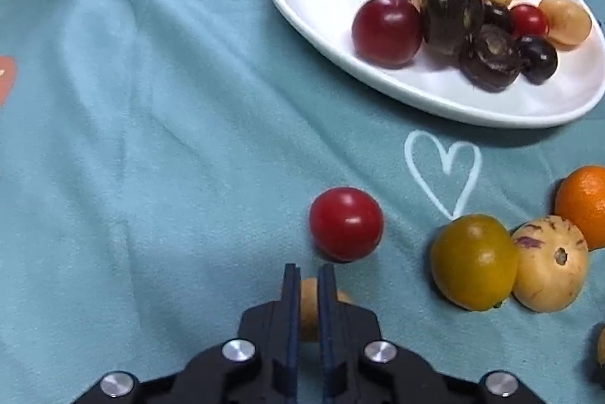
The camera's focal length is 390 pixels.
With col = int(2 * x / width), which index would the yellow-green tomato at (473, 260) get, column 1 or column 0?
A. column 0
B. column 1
B
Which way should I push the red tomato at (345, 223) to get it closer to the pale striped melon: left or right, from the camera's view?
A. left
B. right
B
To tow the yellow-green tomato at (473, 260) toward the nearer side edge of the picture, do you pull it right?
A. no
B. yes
B
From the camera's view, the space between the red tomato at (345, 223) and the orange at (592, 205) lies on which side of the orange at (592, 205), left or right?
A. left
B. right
A
